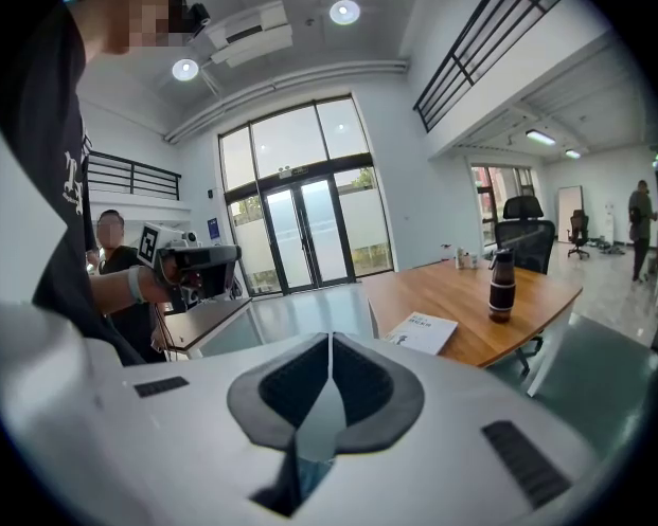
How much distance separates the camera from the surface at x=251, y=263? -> Roughly 3756 millimeters
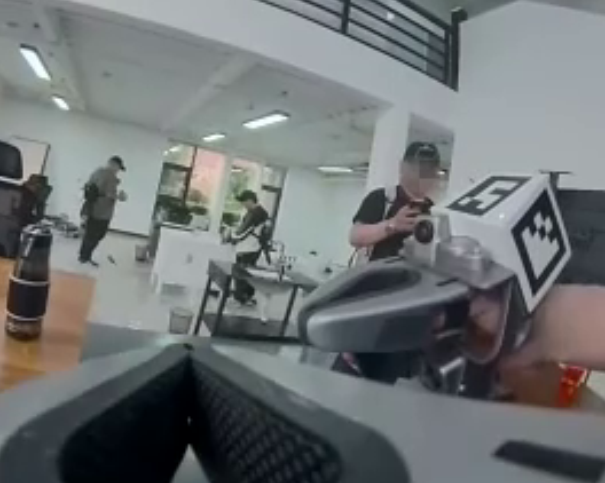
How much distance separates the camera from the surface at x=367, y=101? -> Roughly 3325 millimeters
